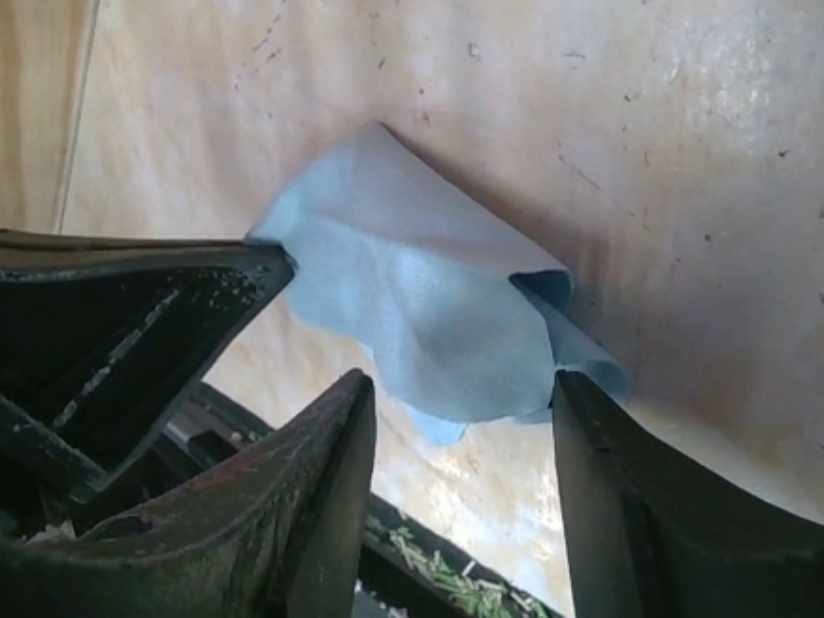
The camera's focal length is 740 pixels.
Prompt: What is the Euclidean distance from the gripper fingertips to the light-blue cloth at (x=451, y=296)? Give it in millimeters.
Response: 20 millimeters

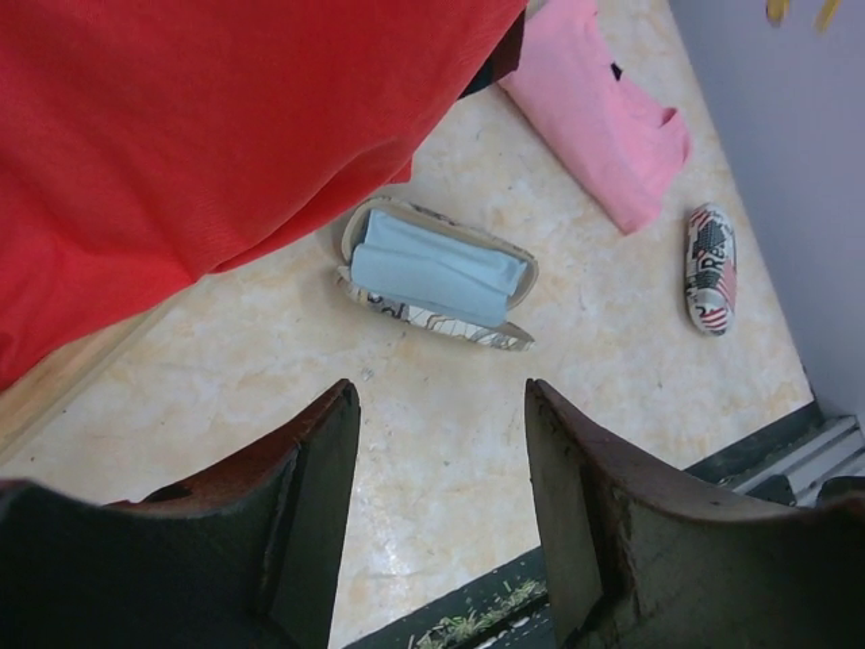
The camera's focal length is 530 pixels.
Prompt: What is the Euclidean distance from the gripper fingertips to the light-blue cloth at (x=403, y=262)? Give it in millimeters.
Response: 258 millimeters

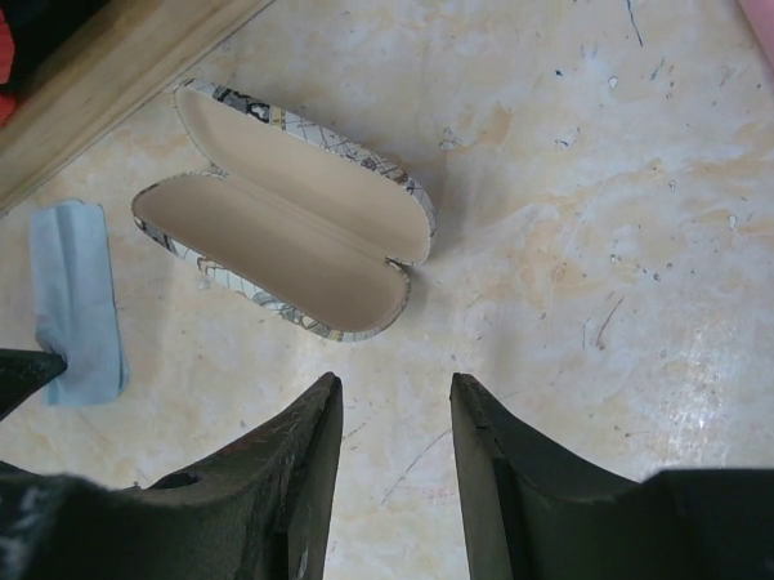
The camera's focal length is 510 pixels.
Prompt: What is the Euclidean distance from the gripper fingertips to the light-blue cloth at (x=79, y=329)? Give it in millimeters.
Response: 300 millimeters

